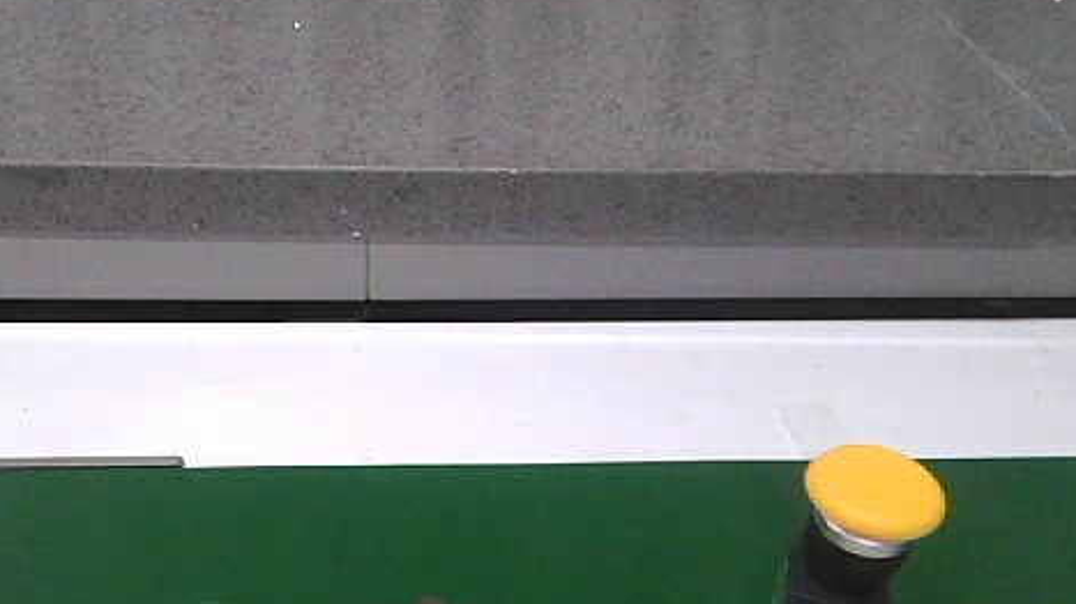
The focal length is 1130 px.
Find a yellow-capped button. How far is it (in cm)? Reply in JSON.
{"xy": [867, 487], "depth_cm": 35.0}
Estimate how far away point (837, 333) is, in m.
0.64
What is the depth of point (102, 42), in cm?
68.1
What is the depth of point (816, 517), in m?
0.36
